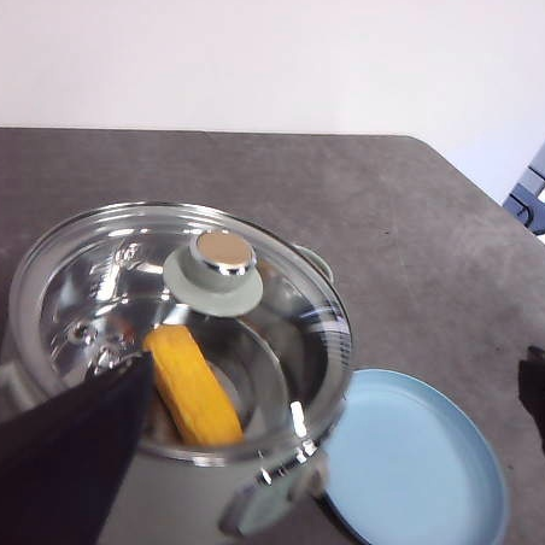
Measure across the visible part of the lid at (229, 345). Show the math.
Real size ≈ 23.9 cm
Edges: (15, 274), (346, 384)
Apparent size = √((346 − 15)² + (384 − 274)²) = 349 px
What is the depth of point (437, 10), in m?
1.012
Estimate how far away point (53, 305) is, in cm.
37.3
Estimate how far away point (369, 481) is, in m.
0.501
